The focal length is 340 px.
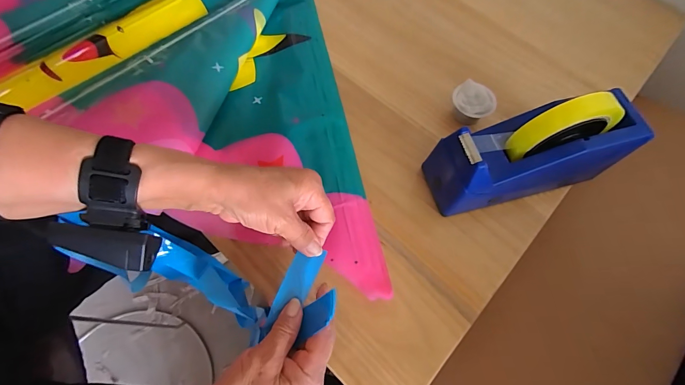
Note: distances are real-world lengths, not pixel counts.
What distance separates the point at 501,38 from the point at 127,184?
530 mm

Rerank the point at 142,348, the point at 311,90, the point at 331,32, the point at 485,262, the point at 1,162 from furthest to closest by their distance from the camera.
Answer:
the point at 142,348, the point at 331,32, the point at 311,90, the point at 485,262, the point at 1,162

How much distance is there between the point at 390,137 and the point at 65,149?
321 millimetres

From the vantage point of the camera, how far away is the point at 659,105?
55.7 centimetres

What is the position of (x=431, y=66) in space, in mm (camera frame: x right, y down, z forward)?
(127, -180, 479)

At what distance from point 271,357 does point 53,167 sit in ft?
0.65

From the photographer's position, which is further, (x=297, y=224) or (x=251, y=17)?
(x=251, y=17)

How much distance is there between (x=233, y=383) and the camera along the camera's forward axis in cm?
23.6

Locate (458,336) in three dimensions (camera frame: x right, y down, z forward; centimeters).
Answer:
(11.6, 14.3, 33.4)

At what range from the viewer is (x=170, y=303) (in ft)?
2.66

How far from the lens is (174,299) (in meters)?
0.81

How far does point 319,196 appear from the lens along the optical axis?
29.2cm

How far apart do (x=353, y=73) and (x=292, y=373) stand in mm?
376

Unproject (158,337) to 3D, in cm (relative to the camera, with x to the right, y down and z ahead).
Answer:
(-43.2, 34.0, 78.7)

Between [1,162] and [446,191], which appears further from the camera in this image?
[446,191]

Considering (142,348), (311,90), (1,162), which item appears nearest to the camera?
(1,162)

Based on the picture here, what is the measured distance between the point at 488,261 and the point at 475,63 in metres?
0.29

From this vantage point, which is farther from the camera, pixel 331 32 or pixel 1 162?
pixel 331 32

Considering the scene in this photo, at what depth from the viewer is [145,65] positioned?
16.41 inches

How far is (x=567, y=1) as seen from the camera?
1.799 feet

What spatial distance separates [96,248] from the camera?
0.25 m

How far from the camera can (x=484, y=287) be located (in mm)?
357

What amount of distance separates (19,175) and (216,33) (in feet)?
0.97
